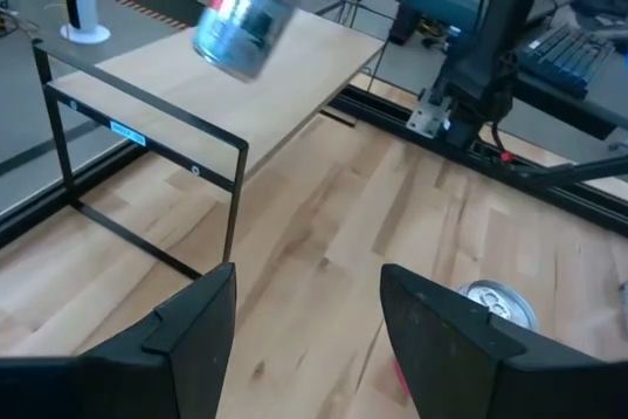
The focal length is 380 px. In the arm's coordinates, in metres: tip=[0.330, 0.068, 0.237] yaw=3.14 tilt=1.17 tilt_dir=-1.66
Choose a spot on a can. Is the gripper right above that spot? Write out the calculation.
Can: at (489, 293)
Where the gripper would land: below the image
Error right in the image ~ 0.178 m
Error up in the image ~ 0.099 m
Image right, in the arm's axes = (cos(yaw), sin(yaw)) = (cos(3.14), sin(3.14)) = (-1.000, 0.002)
Image up, in the arm's axes = (-sin(yaw), cos(yaw)) = (-0.002, -1.000)
Move = error right * image right + error up * image up = 0.178 * (-1.000, 0.002) + 0.099 * (-0.002, -1.000) = (-0.178, -0.099) m
Target = tip + move = (0.330, 0.068) + (-0.178, -0.099) = (0.152, -0.031) m
Length of the move = sqrt((-0.178)**2 + (-0.099)**2) = 0.204 m
Lined up (within 0.02 m)? 0.204 >= 0.02, so no
